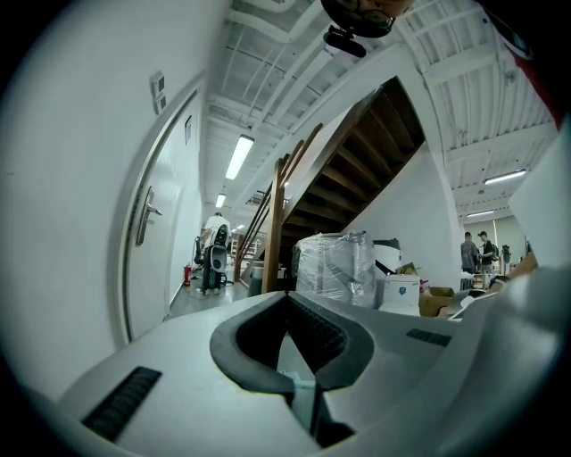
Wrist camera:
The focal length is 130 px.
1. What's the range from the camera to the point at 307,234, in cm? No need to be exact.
267 cm
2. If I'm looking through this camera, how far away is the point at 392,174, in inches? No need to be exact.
78 in
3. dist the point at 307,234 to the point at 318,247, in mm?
1305 mm
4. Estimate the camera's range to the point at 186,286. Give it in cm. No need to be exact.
254 cm
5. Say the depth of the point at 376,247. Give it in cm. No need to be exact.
168 cm
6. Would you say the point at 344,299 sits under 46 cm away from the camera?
no
